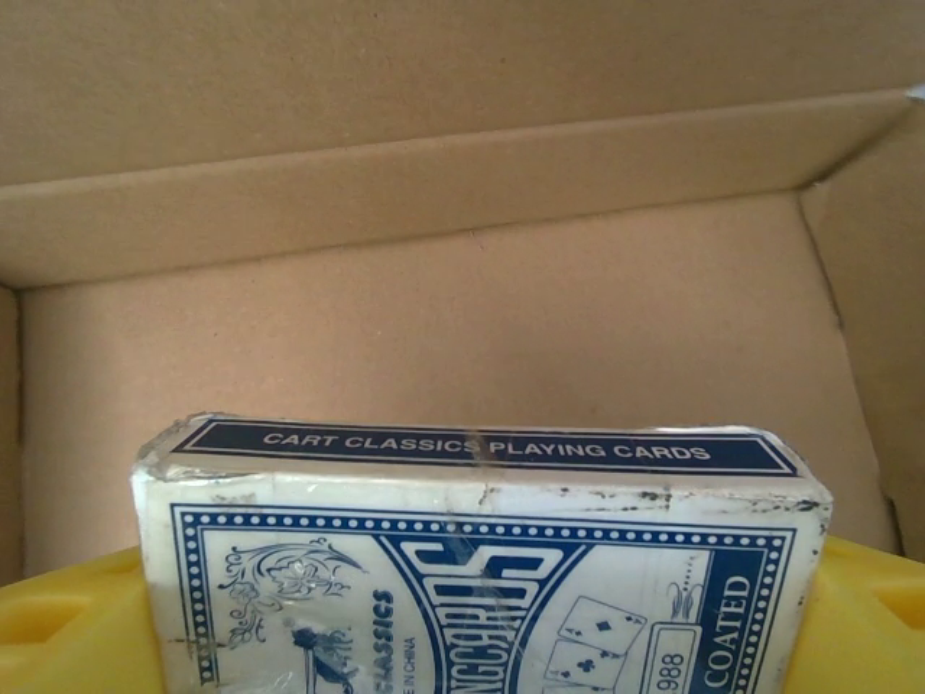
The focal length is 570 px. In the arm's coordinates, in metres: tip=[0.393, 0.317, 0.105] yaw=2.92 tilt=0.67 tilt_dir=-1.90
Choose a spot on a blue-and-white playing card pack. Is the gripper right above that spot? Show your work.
Blue-and-white playing card pack: pixel (325, 557)
Going straight down, the gripper lands at: (470, 561)
Gap right in the picture ≈ -0.020 m
Gap up in the picture ≈ 0.004 m
Picture right, in the arm's axes = (cos(yaw), sin(yaw)) = (cos(2.92), sin(2.92)) = (-0.976, 0.220)
Picture up, in the arm's axes = (-sin(yaw), cos(yaw)) = (-0.220, -0.976)
Move = gap right * picture right + gap up * picture up = -0.020 * (-0.976, 0.220) + 0.004 * (-0.220, -0.976) = (0.019, -0.008) m
Target = tip + move = (0.393, 0.317) + (0.019, -0.008) = (0.412, 0.309) m
Length of the move = sqrt(0.019^2 + (-0.008)^2) = 0.021 m
Lined up (within 0.02 m)? 0.021 >= 0.02, so no
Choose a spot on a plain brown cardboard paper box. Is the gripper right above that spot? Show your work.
Plain brown cardboard paper box: pixel (656, 201)
Going straight down, the gripper lands at: (470, 561)
Gap right in the picture ≈ 0.074 m
Gap up in the picture ≈ 0.106 m
Picture right, in the arm's axes = (cos(yaw), sin(yaw)) = (cos(2.92), sin(2.92)) = (-0.976, 0.220)
Picture up, in the arm's axes = (-sin(yaw), cos(yaw)) = (-0.220, -0.976)
Move = gap right * picture right + gap up * picture up = 0.074 * (-0.976, 0.220) + 0.106 * (-0.220, -0.976) = (-0.096, -0.087) m
Target = tip + move = (0.393, 0.317) + (-0.096, -0.087) = (0.297, 0.230) m
Length of the move = sqrt((-0.096)^2 + (-0.087)^2) = 0.130 m
Lined up (within 0.02 m)? 0.130 >= 0.02, so no
